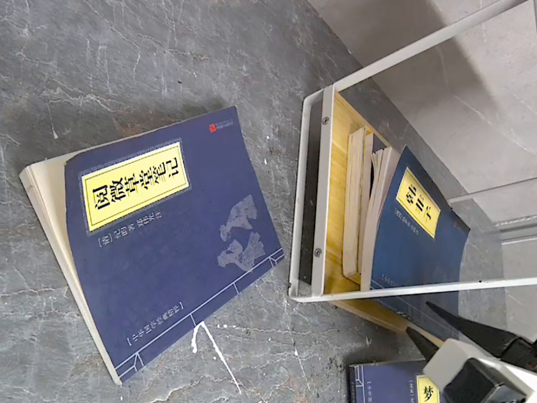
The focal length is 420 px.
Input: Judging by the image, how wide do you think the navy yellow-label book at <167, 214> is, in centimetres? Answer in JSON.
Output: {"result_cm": 13}
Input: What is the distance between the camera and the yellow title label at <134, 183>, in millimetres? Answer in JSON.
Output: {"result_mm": 266}
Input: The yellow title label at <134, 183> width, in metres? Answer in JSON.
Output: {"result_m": 0.03}
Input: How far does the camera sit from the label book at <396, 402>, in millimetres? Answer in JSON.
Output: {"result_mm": 434}
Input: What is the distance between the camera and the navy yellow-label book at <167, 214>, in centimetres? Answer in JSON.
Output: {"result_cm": 29}
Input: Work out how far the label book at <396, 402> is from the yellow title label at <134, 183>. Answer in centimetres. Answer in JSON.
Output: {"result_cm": 34}
